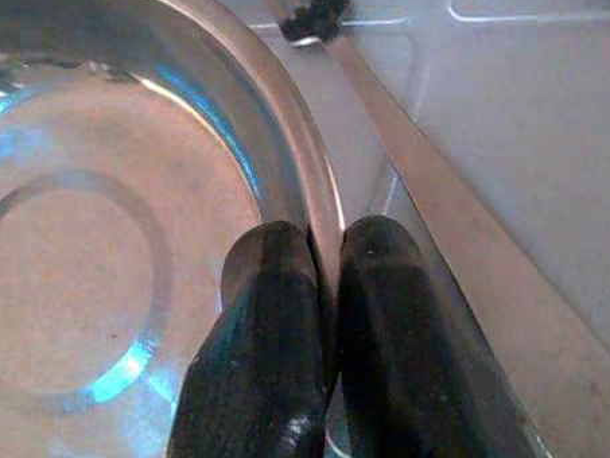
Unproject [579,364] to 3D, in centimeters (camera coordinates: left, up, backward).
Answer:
(-4.9, -2.4, -9.9)

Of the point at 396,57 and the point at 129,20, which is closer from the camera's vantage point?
the point at 129,20

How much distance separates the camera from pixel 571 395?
97 millimetres

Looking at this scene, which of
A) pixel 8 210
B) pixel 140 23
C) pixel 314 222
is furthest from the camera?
pixel 8 210

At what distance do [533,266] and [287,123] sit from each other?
5.7 centimetres

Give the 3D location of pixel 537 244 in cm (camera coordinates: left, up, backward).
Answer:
(-4.7, -0.3, -11.2)

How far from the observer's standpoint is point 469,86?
0.135 m

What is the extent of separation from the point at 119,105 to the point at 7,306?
0.188 feet

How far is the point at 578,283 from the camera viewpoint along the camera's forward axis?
10.6 centimetres

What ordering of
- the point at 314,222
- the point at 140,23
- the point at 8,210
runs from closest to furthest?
the point at 314,222 < the point at 140,23 < the point at 8,210

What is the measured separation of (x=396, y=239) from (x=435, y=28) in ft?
0.296

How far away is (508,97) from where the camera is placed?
0.129 meters

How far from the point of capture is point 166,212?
0.126 metres

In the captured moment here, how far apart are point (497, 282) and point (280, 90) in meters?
0.058

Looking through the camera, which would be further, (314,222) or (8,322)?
(8,322)

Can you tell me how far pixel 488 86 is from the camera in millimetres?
133

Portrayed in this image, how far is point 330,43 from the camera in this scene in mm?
164

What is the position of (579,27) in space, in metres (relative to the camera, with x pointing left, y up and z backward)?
(-0.064, 0.047, -0.127)

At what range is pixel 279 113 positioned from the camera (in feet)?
0.301

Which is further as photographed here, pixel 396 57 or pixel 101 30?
pixel 396 57

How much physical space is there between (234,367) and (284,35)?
0.443ft

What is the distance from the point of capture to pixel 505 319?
107 mm
